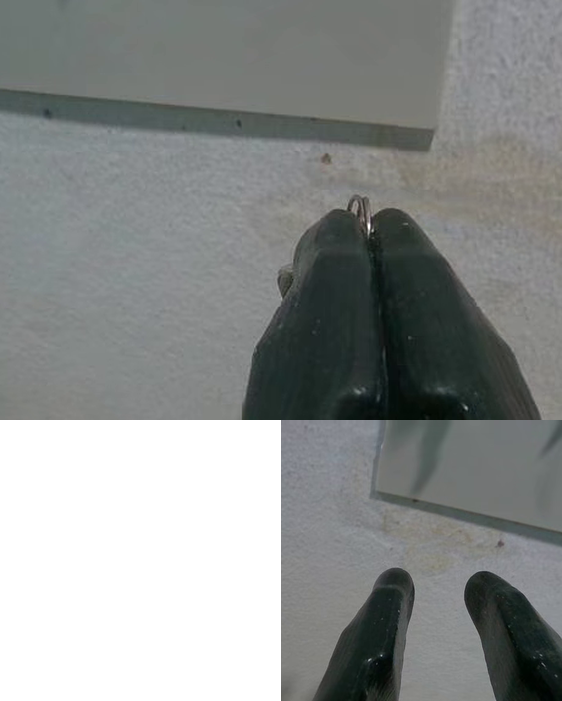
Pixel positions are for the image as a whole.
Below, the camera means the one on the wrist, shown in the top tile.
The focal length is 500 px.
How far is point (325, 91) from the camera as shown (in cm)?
14.6

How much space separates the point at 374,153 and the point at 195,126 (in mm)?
62

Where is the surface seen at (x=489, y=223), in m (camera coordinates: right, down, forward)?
(0.066, 0.004, 0.152)

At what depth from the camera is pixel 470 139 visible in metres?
0.140

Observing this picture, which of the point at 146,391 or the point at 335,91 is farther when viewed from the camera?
the point at 146,391

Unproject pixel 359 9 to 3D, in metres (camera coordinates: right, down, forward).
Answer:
(0.021, -0.054, 0.130)

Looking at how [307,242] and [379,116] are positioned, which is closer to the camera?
[307,242]

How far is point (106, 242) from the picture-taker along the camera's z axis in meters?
0.211

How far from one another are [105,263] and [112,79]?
0.085 meters

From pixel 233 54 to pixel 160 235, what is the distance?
0.083m

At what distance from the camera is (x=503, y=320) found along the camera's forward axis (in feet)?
0.548

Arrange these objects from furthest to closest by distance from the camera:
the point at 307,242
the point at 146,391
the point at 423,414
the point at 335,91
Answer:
the point at 146,391, the point at 335,91, the point at 307,242, the point at 423,414

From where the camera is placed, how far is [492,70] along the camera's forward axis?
12.8 centimetres

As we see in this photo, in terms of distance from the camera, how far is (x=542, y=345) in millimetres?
167

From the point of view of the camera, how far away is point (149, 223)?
0.651 feet

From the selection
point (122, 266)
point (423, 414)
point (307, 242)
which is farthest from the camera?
point (122, 266)

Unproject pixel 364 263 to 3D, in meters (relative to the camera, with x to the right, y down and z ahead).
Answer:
(0.013, 0.008, 0.076)

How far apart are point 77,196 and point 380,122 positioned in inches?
5.03

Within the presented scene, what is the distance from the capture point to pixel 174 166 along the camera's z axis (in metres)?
0.181

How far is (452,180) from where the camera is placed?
0.148 m

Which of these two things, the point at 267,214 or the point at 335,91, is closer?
the point at 335,91

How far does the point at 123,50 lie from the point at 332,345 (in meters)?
0.135

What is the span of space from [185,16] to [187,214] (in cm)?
7.3
